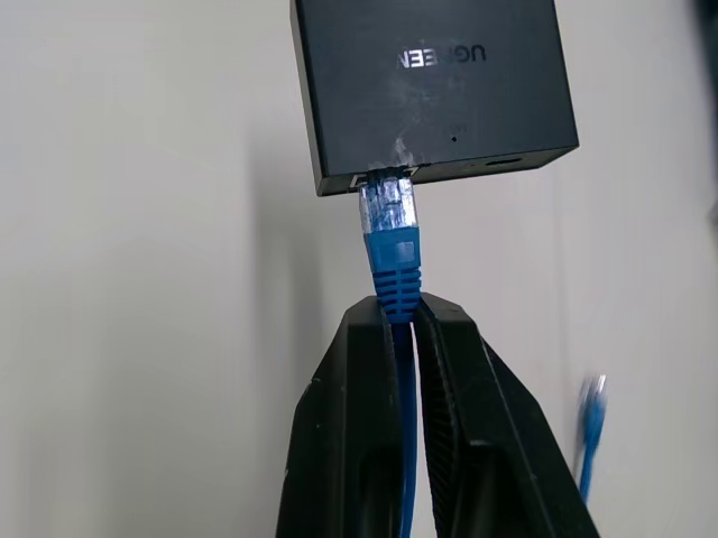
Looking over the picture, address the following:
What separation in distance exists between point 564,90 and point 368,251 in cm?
5.5

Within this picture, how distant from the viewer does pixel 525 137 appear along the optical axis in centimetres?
9.3

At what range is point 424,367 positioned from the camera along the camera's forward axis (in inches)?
3.09

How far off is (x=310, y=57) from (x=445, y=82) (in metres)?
0.028

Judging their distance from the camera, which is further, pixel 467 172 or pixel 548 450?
pixel 467 172

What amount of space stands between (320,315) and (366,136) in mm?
100

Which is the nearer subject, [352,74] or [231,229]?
[352,74]

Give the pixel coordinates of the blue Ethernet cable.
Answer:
[395, 251]

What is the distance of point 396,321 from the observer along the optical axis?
9.3 cm

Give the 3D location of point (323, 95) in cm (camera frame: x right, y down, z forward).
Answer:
(-0.6, -3.4, 8.7)

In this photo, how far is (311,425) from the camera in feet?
0.208

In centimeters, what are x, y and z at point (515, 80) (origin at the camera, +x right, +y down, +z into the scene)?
(3.4, -4.0, 9.4)

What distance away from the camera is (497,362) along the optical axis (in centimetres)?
7.3

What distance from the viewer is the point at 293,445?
6.2 cm

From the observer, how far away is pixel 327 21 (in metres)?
0.087

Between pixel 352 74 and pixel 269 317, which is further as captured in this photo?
pixel 269 317

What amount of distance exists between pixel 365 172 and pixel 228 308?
0.093 metres

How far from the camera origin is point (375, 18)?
3.49 inches
